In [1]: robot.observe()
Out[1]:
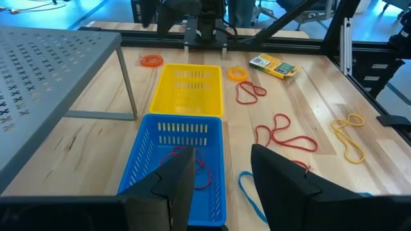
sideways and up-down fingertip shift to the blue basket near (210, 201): left: 0.01 m, down: 0.14 m
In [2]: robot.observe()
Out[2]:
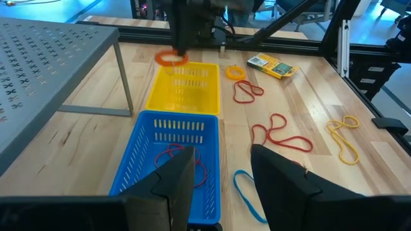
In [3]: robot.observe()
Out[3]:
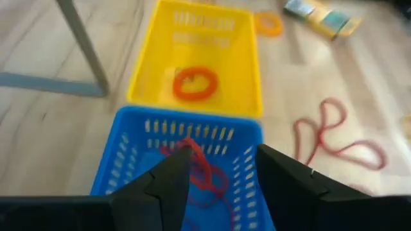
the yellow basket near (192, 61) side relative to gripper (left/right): left
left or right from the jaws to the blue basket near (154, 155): left
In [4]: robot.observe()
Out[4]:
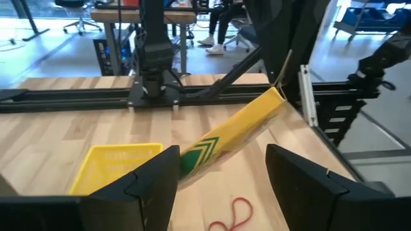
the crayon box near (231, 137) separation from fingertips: 0.01 m
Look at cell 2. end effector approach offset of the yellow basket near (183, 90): 0.34 m
